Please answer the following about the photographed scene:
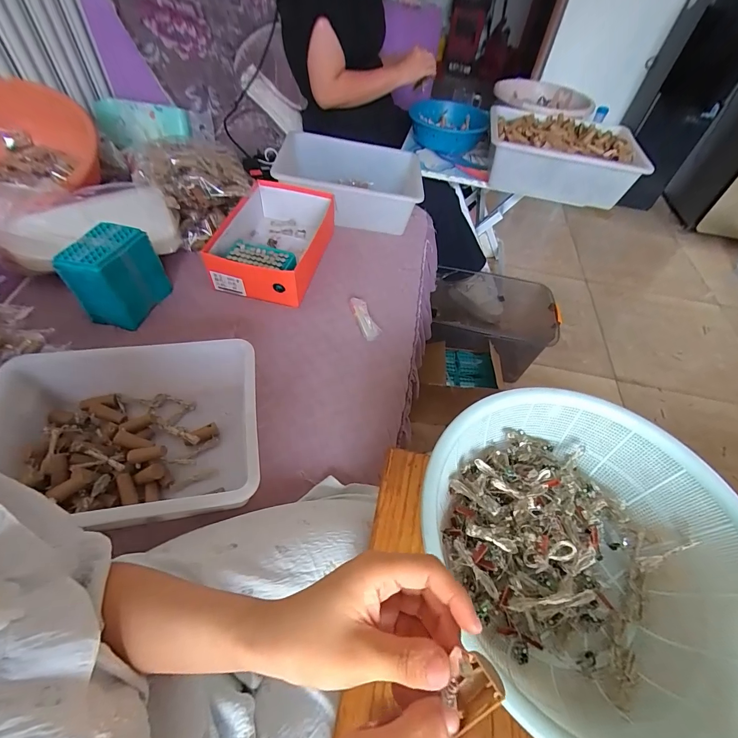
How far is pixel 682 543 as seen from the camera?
404mm

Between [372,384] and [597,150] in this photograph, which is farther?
[597,150]

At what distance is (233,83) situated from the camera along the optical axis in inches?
39.61

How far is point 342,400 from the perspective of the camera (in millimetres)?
657

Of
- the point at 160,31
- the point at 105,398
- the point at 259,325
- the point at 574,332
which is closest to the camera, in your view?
the point at 105,398

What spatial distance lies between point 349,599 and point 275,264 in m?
0.670

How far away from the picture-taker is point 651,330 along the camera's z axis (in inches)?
60.83

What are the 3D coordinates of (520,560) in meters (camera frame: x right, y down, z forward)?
(0.167, 0.210, 0.400)

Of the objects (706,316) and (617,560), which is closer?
(617,560)

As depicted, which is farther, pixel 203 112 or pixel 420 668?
pixel 203 112

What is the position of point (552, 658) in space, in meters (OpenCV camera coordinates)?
(0.183, 0.288, 0.362)

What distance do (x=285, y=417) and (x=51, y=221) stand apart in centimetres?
63.1

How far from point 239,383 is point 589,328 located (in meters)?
1.460

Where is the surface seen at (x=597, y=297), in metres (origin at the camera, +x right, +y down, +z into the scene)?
(1.051, -0.330, 1.674)

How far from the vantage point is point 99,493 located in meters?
0.471

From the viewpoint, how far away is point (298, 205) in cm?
88.1

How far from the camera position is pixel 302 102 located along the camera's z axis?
111.3 centimetres

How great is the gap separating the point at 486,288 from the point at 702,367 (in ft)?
2.941

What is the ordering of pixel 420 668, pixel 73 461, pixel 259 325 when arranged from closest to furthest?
pixel 420 668, pixel 73 461, pixel 259 325

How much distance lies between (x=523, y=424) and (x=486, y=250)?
1.480m

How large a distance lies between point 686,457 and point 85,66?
158.4 centimetres

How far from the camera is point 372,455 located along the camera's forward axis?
0.614 m

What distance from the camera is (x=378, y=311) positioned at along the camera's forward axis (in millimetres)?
785
